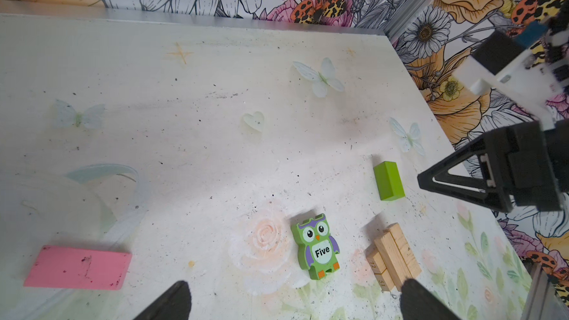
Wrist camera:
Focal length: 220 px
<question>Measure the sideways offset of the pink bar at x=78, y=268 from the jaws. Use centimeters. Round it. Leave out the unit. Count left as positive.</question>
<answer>+18</answer>
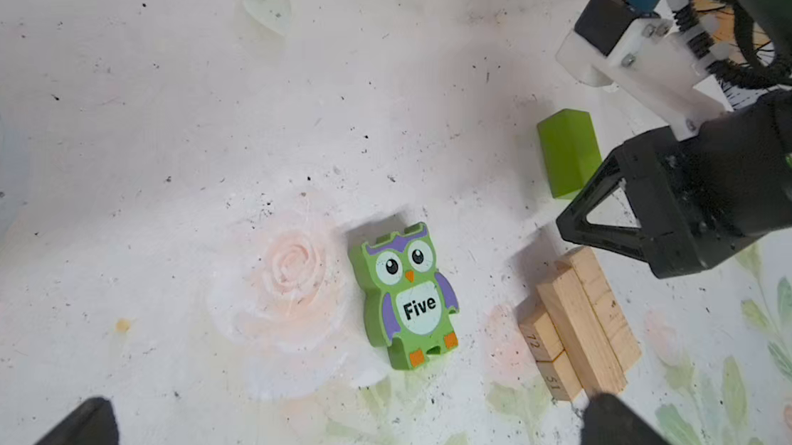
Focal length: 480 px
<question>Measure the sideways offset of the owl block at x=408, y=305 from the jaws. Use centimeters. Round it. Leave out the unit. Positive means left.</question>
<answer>-3</answer>
